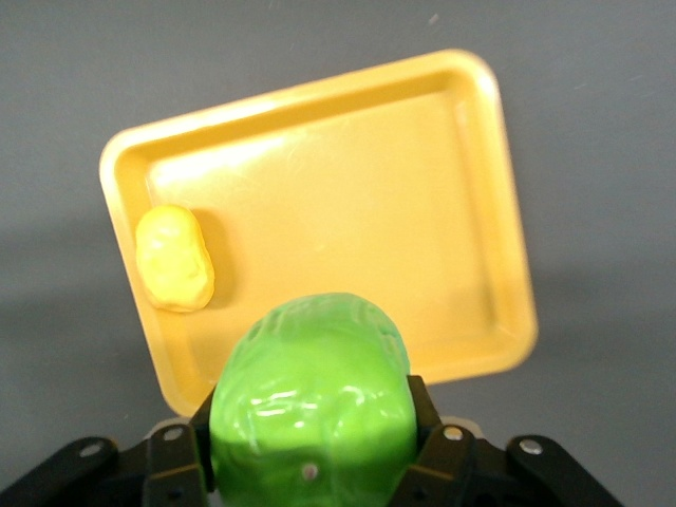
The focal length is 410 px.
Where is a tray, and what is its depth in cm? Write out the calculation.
Location: (364, 184)
Opposite edges: (131, 286), (515, 201)
Apparent size = √((515 - 131)² + (286 - 201)²) = 393 px
Physical size ≈ 32.2 cm
Distance from the camera = focal length × physical size / apparent size = 410 × 32.2 / 393 = 33.6 cm
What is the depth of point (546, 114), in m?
0.346
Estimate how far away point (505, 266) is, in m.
0.340
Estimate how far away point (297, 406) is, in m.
0.108
